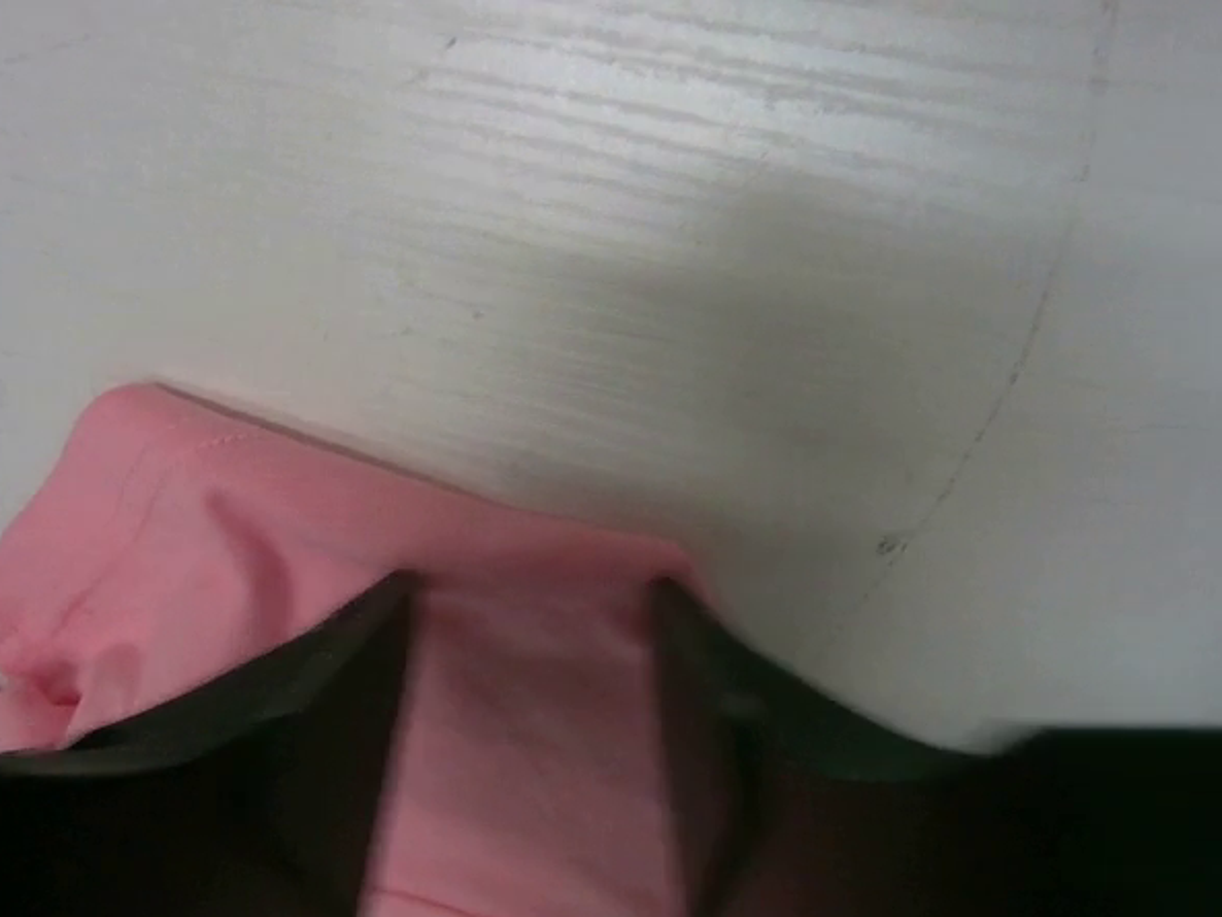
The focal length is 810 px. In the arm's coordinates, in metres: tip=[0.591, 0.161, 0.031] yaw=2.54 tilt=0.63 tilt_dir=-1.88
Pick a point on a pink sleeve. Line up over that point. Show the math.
Pink sleeve: at (522, 722)
Spot straight below the gripper: (532, 591)
Offset right in the picture ≈ -0.003 m
Offset up in the picture ≈ -0.031 m
Picture right, in the arm's axes = (cos(yaw), sin(yaw)) = (cos(2.54), sin(2.54)) = (-0.824, 0.566)
Picture up, in the arm's axes = (-sin(yaw), cos(yaw)) = (-0.566, -0.824)
Move = offset right × picture right + offset up × picture up = -0.003 × (-0.824, 0.566) + (-0.031) × (-0.566, -0.824) = (0.020, 0.024) m
Target = tip + move = (0.591, 0.161) + (0.020, 0.024) = (0.611, 0.185) m
Distance to move = √(0.020² + 0.024²) = 0.031 m
Already lined up (within 0.02 m)? 0.031 ≥ 0.02, so no
